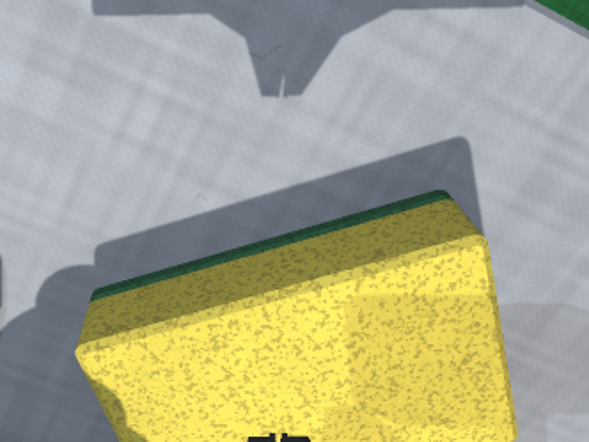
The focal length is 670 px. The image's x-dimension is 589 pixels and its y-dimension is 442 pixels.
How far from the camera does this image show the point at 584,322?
0.221m

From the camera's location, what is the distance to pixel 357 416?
0.613 ft

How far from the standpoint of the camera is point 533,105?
18.7 cm

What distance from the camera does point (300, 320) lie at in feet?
0.561

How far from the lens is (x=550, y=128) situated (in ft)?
0.626

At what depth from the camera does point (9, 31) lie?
0.528ft

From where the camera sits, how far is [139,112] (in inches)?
6.86

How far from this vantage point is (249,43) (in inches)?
6.71

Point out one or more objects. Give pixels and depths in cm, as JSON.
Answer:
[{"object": "sponge", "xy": [306, 354], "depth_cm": 17.6}]
